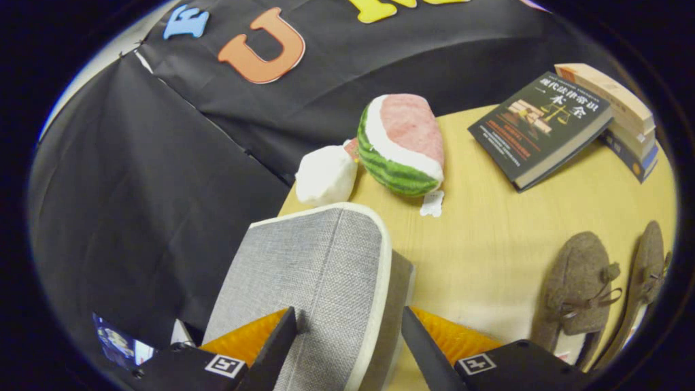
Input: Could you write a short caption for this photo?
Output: A two-fingered gripper reaches toward a grey fabric item on a wooden table with books, shoes and a plush toy.
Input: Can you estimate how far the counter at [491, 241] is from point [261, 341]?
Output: Around 290 mm, point to point.
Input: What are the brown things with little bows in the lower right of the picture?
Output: They are a pair of brown shoes.
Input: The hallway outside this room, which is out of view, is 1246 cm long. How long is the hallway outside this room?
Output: The hallway is 1246 cm long.
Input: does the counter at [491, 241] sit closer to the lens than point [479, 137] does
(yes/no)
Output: Yes
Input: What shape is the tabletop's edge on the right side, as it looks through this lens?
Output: It looks curved, bending around in an arc.
